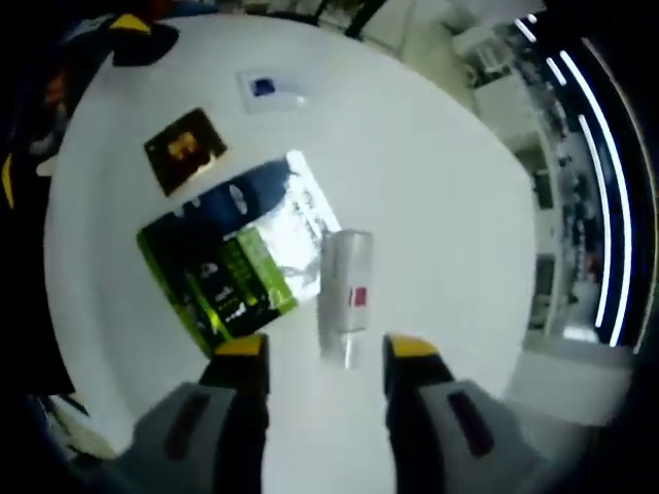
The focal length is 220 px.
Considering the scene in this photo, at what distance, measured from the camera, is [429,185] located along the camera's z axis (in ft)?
0.797

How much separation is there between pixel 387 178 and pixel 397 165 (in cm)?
2.5

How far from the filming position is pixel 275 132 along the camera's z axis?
0.170 metres

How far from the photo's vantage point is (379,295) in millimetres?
210

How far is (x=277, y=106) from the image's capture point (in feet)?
0.556

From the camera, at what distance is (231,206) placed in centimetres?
15.4

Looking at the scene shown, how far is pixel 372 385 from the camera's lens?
20.9 centimetres

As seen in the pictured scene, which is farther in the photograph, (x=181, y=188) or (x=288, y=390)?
(x=288, y=390)

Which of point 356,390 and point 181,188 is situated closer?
point 181,188

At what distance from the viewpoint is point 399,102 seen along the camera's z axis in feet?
0.754

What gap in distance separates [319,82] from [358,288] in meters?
0.213

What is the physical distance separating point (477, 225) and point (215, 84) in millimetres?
403

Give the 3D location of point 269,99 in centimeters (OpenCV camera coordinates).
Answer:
(-5.5, -13.7, 16.6)

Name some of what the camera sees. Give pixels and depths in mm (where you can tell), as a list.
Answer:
- silvery white tube (346,278): 163 mm
- gold sachet (184,149): 138 mm
- white table (453,206): 263 mm
- small clear sachet (268,91)

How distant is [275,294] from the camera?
6.54 inches

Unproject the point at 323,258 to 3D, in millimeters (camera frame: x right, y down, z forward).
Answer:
(-3, 12, 181)

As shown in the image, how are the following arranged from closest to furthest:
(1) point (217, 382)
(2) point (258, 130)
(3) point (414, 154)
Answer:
(1) point (217, 382)
(2) point (258, 130)
(3) point (414, 154)

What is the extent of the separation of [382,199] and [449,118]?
23.3 centimetres
